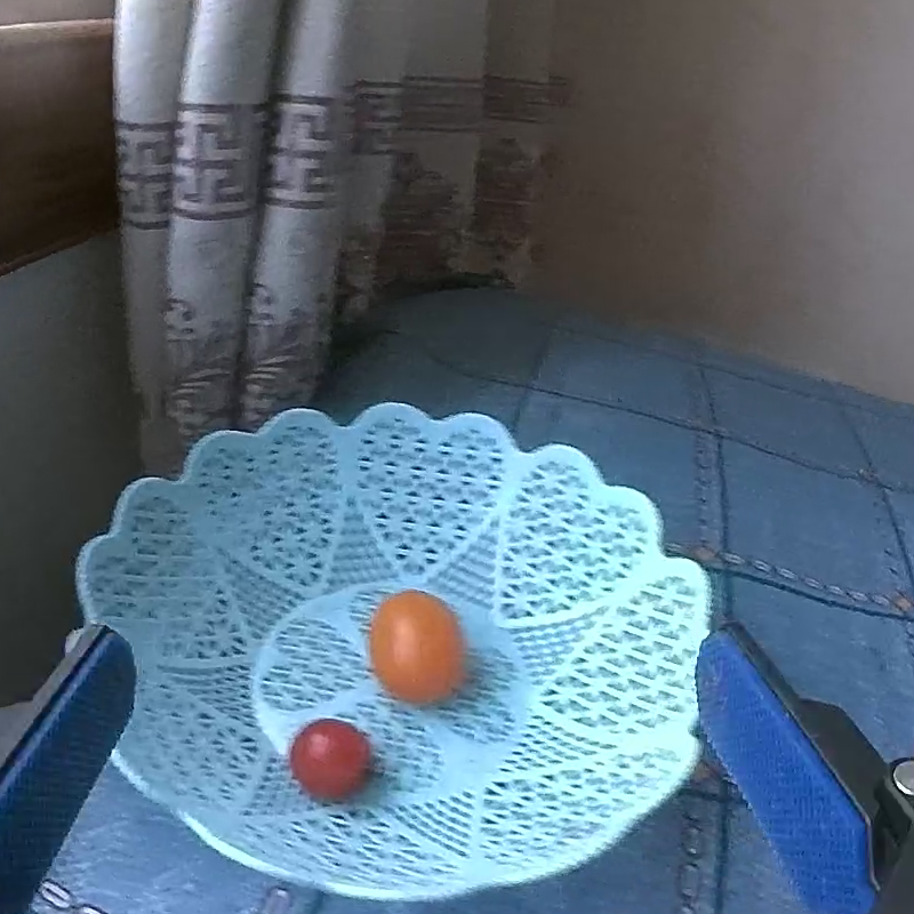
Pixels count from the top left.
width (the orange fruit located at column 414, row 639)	3.3 cm
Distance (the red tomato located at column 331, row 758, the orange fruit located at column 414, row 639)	5.0 cm
